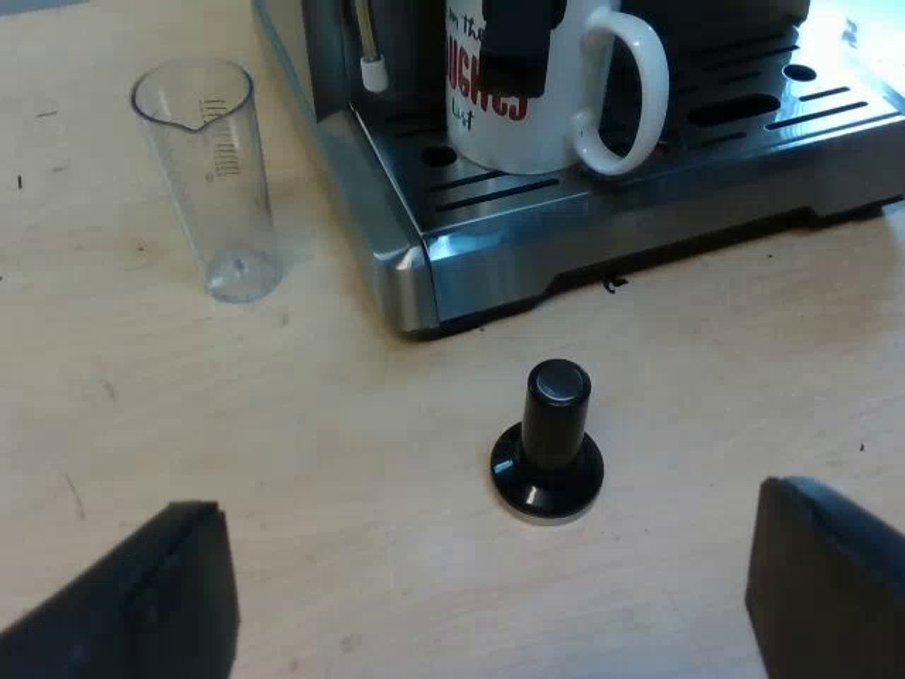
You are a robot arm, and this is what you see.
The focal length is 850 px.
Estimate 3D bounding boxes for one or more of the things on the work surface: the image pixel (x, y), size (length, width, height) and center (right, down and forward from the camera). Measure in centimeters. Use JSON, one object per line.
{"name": "black coffee tamper", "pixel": [546, 466], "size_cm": [4.8, 3.6, 7.0], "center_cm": [4.1, 4.2, 34.9]}

